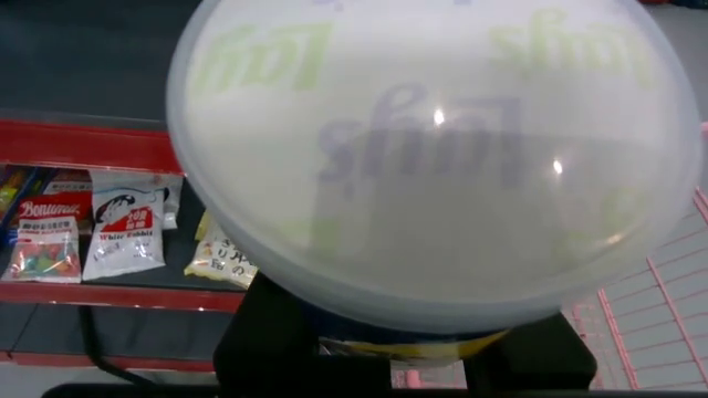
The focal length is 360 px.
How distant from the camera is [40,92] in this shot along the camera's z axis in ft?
1.060

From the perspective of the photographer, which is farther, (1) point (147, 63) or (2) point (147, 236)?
(2) point (147, 236)

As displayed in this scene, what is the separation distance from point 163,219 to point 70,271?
0.577ft

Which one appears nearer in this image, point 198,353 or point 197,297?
point 197,297

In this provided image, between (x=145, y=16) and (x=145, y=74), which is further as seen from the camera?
(x=145, y=16)

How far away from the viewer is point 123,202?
691mm

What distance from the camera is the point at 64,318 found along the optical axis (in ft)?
3.272

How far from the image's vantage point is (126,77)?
0.344 metres

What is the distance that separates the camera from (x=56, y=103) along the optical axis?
0.315m

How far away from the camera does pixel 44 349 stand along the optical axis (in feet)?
3.147

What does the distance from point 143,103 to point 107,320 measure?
0.934 metres

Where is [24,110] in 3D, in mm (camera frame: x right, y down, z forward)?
(-276, -75, 307)

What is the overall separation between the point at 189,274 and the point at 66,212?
0.829ft

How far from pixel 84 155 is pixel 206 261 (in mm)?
385

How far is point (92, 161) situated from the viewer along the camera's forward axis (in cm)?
31.9

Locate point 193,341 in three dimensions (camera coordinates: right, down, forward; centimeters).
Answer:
(-43.8, 38.7, 99.7)

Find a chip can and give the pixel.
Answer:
(443, 155)

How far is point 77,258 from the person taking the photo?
26.01 inches
